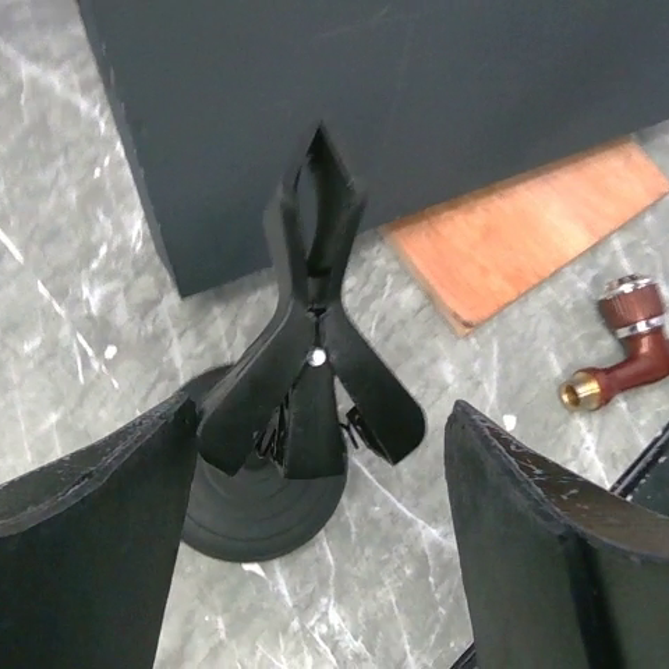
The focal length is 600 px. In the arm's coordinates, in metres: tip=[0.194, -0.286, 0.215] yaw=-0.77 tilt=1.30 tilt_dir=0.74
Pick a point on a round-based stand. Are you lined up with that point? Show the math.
Round-based stand: at (255, 514)
Going straight down, the gripper lands at: (259, 508)
Offset right in the image ≈ -0.001 m
Offset up in the image ≈ -0.003 m
Image right, in the arm's axes = (cos(yaw), sin(yaw)) = (cos(-0.77), sin(-0.77)) = (0.718, -0.696)
Image up, in the arm's axes = (-sin(yaw), cos(yaw)) = (0.696, 0.718)
Move = offset right × image right + offset up × image up = -0.001 × (0.718, -0.696) + (-0.003) × (0.696, 0.718) = (-0.003, -0.001) m
Target = tip + move = (0.194, -0.286) + (-0.003, -0.001) = (0.191, -0.287) m
Distance to move = √((-0.003)² + (-0.001)²) = 0.003 m
Lined up (within 0.02 m)? 0.003 < 0.02, so yes
